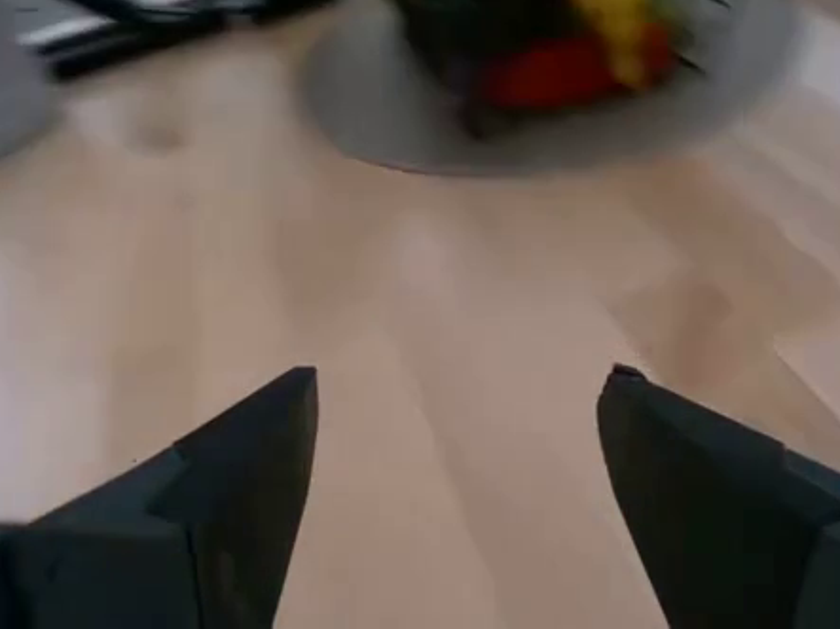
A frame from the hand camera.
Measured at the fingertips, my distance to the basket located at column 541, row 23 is 32.6 cm.
